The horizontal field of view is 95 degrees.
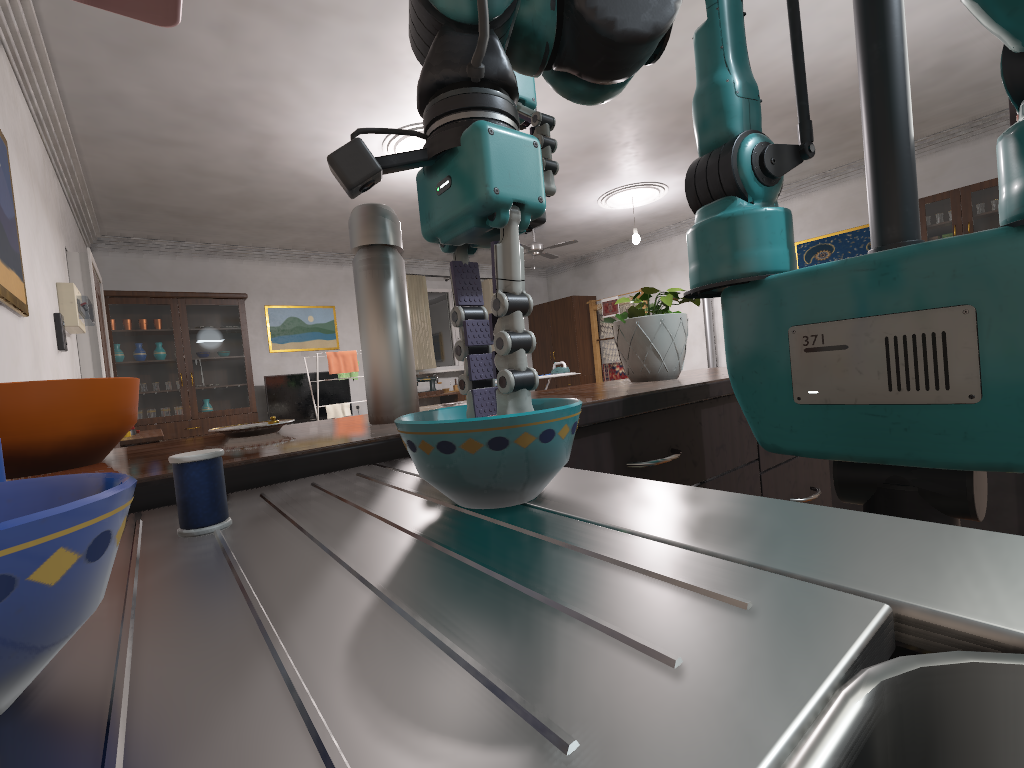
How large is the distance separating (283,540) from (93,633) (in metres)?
0.093

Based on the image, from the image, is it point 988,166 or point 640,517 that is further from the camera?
point 988,166

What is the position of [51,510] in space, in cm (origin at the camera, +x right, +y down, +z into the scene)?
(-11.6, 3.2, 11.8)

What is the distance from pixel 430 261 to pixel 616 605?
6.811m

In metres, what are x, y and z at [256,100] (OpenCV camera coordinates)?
(-1.445, -1.603, 2.646)

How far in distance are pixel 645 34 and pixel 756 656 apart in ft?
1.115

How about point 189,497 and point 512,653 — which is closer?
point 512,653

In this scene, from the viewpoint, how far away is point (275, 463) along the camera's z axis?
43.8 centimetres

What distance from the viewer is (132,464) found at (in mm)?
474

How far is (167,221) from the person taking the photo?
4279 millimetres

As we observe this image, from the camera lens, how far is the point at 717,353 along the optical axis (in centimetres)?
579.5

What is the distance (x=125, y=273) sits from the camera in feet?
15.230

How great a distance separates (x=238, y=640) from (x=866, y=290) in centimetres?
66.4

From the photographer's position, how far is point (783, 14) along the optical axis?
2365 mm

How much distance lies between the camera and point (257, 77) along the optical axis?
245.5cm

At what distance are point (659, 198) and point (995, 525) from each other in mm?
3976

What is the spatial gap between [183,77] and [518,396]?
312.9 centimetres

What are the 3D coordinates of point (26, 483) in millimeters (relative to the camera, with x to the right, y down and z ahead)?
(-185, 38, 178)

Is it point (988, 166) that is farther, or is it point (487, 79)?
point (988, 166)

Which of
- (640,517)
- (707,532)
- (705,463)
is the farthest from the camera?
(705,463)

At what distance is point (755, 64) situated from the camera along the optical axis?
9.059 ft

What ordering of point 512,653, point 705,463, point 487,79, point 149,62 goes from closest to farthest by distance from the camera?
point 512,653
point 487,79
point 705,463
point 149,62

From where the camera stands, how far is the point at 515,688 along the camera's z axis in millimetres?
123
